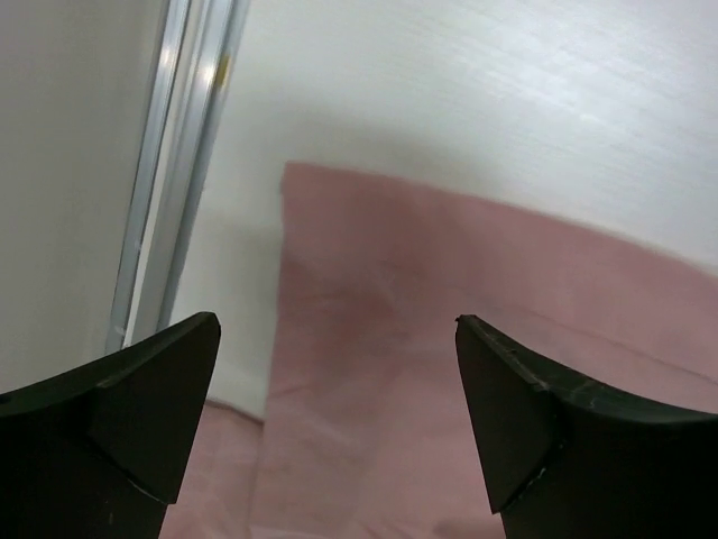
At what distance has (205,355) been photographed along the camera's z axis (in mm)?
139

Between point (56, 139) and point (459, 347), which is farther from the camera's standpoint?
point (56, 139)

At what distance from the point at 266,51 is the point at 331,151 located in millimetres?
52

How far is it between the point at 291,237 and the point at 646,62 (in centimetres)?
16.7

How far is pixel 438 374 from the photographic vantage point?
0.761 ft

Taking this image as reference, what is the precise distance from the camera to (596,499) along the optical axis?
6.4cm

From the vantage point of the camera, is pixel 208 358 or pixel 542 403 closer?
pixel 542 403

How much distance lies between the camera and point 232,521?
30.3cm

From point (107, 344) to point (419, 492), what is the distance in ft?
0.766

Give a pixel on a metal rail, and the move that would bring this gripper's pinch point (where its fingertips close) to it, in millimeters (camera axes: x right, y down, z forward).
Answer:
(180, 168), offset (-84, -71, 80)

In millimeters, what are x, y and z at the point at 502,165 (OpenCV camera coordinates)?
(66, -47, 192)

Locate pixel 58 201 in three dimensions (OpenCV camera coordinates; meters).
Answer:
(-0.152, -0.038, 0.227)

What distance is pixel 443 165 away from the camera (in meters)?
0.197

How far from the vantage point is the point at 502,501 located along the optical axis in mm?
103

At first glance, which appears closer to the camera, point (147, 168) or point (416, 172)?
point (416, 172)

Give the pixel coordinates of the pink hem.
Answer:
[449,326]

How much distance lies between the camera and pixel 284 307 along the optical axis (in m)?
0.237

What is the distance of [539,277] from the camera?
0.672 ft

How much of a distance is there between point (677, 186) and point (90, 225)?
29.9 centimetres
